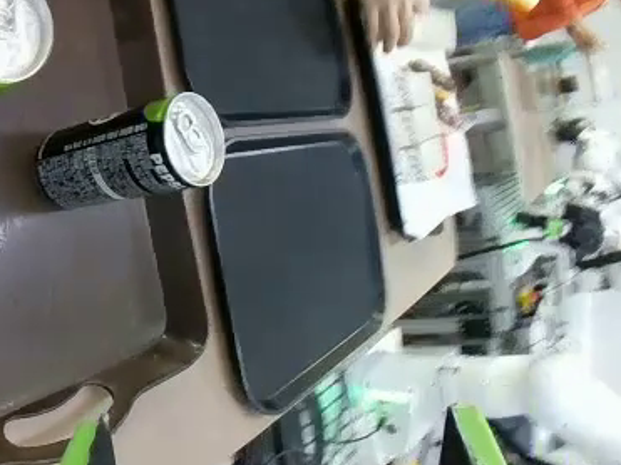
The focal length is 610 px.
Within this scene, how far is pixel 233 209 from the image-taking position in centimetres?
53.9

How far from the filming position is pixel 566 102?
12.765 feet

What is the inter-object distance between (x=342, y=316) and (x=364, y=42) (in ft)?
1.353

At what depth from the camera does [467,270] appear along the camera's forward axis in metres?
3.020

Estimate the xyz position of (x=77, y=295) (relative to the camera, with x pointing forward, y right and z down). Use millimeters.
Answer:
(378, -153, 42)

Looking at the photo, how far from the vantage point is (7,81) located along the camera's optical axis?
8.43 inches

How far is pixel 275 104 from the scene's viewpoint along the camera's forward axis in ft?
2.053

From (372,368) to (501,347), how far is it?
2.233 metres

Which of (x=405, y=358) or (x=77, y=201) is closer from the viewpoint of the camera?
(x=77, y=201)

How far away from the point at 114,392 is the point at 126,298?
7.0 cm

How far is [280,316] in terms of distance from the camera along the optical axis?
1.942 feet

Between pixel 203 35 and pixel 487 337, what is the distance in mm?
2825

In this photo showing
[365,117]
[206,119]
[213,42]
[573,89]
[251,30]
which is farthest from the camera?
[573,89]

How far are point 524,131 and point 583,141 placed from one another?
1.105ft

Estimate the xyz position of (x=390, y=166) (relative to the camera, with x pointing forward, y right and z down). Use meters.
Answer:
(0.839, 0.113, -0.092)

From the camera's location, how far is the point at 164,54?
1.570 feet

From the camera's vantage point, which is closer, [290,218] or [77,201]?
[77,201]

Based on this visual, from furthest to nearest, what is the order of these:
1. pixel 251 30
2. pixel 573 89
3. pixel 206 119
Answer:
pixel 573 89, pixel 251 30, pixel 206 119

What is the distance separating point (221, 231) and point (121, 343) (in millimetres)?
150

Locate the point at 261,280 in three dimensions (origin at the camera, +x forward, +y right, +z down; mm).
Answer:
(568, -45, 45)

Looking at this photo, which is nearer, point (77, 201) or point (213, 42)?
point (77, 201)

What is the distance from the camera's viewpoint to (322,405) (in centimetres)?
94.4

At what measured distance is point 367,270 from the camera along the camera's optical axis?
775 millimetres
